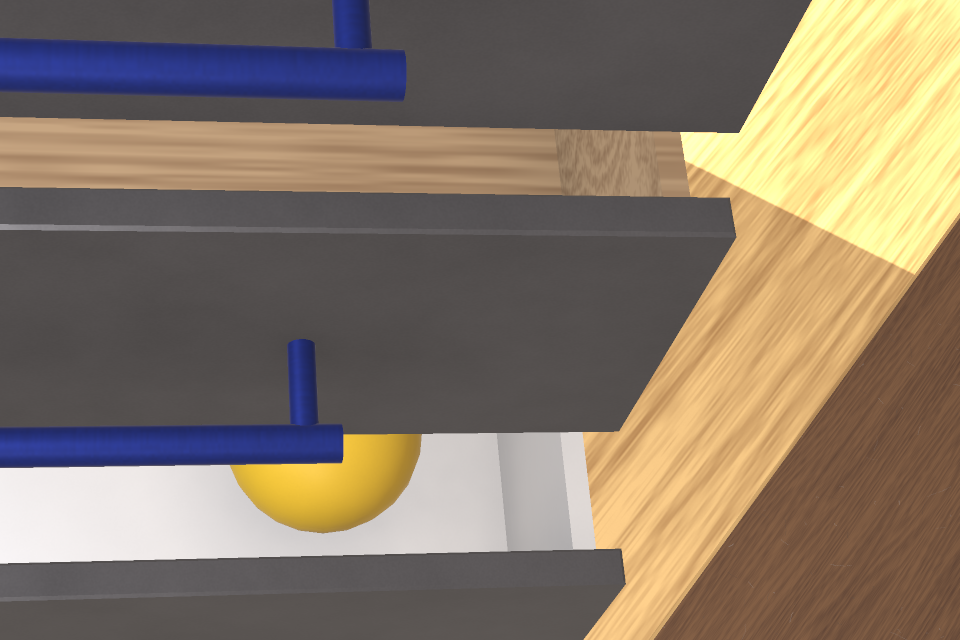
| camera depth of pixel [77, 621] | 55 centimeters |
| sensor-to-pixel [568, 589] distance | 56 centimeters |
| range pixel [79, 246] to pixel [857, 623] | 130 centimeters |
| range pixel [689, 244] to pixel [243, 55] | 15 centimeters |
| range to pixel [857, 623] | 161 centimeters |
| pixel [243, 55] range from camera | 35 centimeters |
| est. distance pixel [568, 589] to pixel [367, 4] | 25 centimeters |
